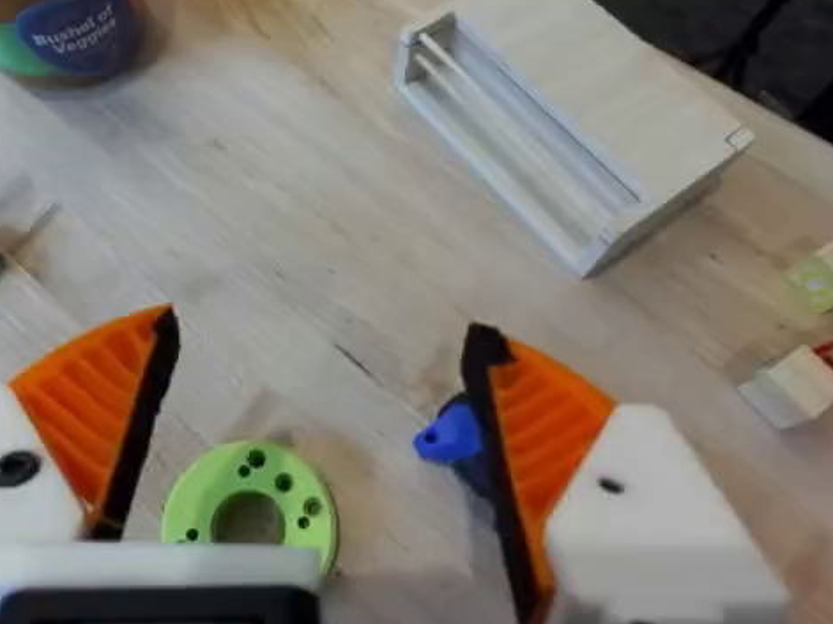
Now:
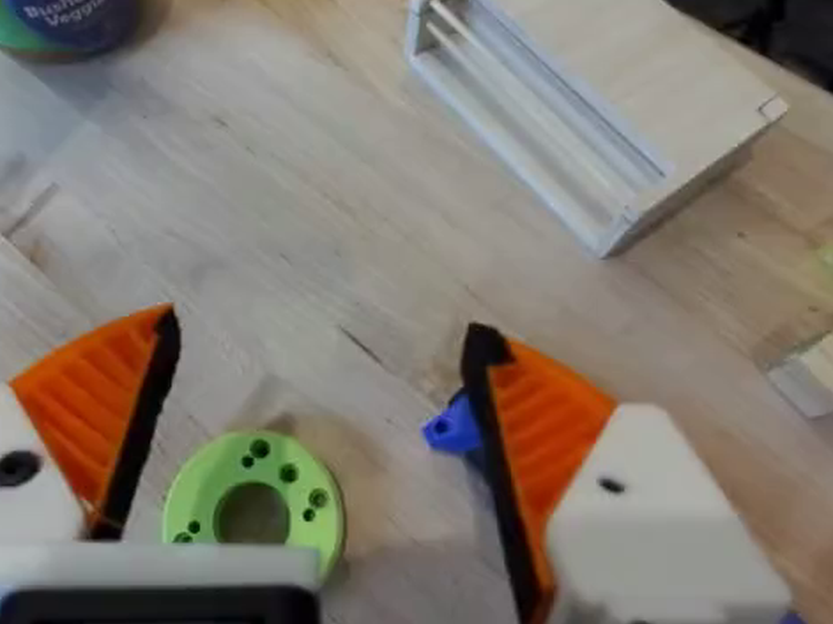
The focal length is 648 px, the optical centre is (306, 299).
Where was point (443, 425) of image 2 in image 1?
[432, 436]
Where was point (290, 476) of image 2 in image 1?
[286, 485]
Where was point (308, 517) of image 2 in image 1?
[303, 524]
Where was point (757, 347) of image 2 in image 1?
[729, 362]
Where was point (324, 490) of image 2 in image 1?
[318, 499]
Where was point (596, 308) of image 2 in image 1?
[578, 325]
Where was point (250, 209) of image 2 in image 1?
[247, 229]
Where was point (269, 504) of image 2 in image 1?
[265, 513]
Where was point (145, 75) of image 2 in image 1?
[147, 101]
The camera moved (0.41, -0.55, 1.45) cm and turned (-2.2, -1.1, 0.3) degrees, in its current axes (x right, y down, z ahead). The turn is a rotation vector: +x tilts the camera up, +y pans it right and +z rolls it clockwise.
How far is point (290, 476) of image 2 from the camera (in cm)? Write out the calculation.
In image 1: (286, 485)
Lens distortion: small
Corrected for the turn = (286, 485) rotated by (2.2, 1.1, -0.3) degrees = (299, 458)
Parallax in y = 458 − 476 = -18 px
Pixels from centre = 458 − 299 = 159 px
Depth = (focal length × move down − pixels from centre × move ahead) ÷ parallax = (648 × (-0.55) − 159 × 1.45) ÷ (-18) = (-356.4 − 230.55) ÷ (-18) = -586.95 ÷ (-18) = 32.6 cm
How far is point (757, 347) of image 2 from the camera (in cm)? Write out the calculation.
In image 1: (729, 362)
Lens distortion: small
Corrected for the turn = (729, 362) rotated by (2.2, 1.1, -0.3) degrees = (746, 335)
Parallax in y = 335 − 347 = -12 px
Pixels from centre = 335 − 299 = 36 px
Depth = (focal length × move down − pixels from centre × move ahead) ÷ parallax = (648 × (-0.55) − 36 × 1.45) ÷ (-12) = (-356.4 − 52.2) ÷ (-12) = -408.6 ÷ (-12) = 34.1 cm
